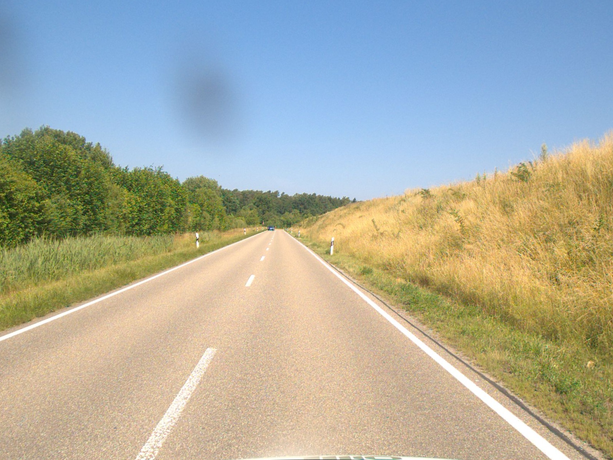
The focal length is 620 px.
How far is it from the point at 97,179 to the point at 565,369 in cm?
3797

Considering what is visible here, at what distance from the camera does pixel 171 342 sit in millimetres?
8255

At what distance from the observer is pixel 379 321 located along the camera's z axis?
410 inches

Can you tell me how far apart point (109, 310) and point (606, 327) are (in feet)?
26.9

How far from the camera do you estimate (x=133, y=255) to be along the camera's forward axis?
2560 cm

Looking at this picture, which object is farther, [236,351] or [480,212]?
[480,212]

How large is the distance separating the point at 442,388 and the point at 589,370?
7.05 feet

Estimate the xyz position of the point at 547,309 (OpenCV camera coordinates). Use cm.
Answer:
(414, 130, 1055)

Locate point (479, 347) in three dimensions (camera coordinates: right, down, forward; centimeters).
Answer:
(226, 146, 802)

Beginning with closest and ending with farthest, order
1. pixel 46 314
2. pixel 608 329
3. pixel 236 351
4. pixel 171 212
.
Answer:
pixel 236 351 < pixel 608 329 < pixel 46 314 < pixel 171 212

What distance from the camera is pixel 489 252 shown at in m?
14.6

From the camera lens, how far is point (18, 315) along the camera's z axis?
9.62 metres

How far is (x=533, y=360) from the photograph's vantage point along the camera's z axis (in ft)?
23.0

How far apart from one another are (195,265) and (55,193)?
47.2ft

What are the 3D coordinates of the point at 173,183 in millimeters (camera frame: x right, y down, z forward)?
(-14962, -5031, 69784)

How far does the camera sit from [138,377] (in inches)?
250

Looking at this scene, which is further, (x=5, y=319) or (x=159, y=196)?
(x=159, y=196)

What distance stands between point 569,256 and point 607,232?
2.95 feet

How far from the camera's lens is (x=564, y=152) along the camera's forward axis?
81.7 feet

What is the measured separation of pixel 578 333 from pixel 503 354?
210cm

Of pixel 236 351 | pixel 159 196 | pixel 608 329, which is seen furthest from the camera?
pixel 159 196

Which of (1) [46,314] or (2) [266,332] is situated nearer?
(2) [266,332]

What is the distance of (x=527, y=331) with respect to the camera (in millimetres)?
9654
